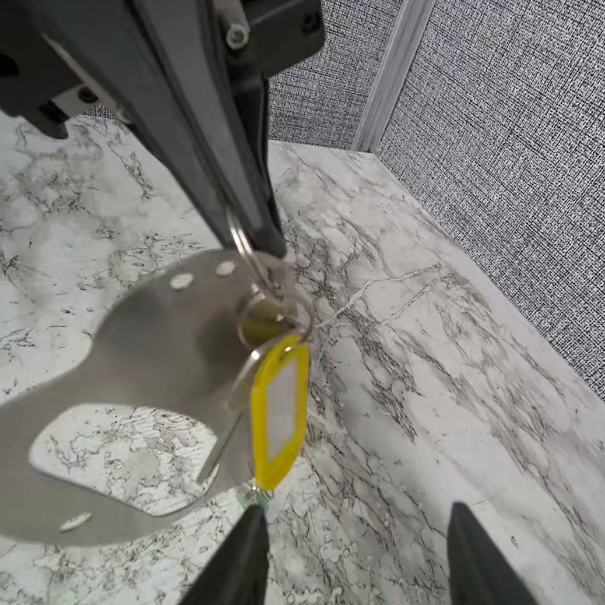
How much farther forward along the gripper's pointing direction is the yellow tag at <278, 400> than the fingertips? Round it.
1 centimeter
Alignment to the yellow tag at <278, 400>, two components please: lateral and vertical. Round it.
left: 2 centimeters, then up: 3 centimeters
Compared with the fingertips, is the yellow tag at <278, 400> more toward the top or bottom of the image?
top
